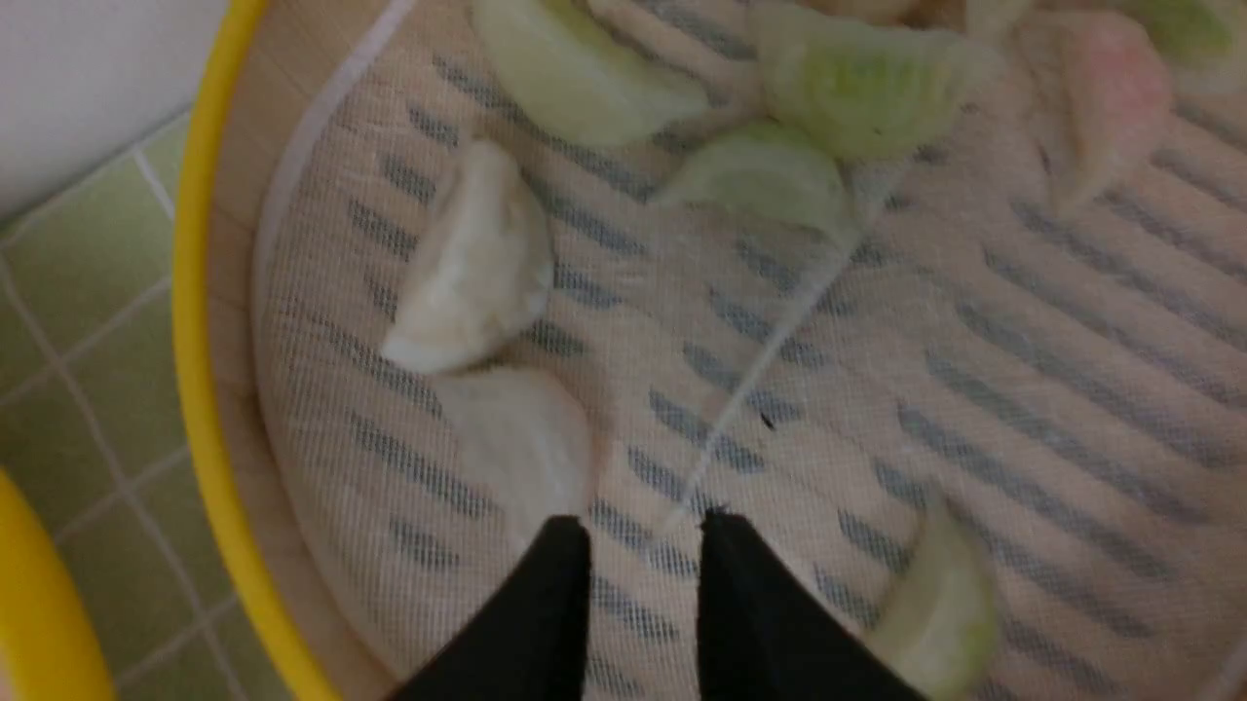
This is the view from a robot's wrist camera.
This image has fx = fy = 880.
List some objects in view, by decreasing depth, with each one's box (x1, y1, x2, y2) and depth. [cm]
white vegetable wedge: [1018, 12, 1175, 218]; 20.7 cm
pale green vegetable wedge: [654, 121, 846, 232]; 20.2 cm
pale green vegetable wedge: [472, 0, 709, 146]; 19.9 cm
pale green vegetable wedge: [752, 1, 1001, 160]; 19.7 cm
white vegetable wedge: [434, 367, 598, 552]; 19.6 cm
white vegetable wedge: [381, 139, 554, 374]; 18.7 cm
pale green vegetable wedge: [864, 492, 1000, 701]; 18.2 cm
yellow plastic container: [173, 0, 397, 701]; 17.6 cm
yellow plastic container: [0, 470, 114, 701]; 14.2 cm

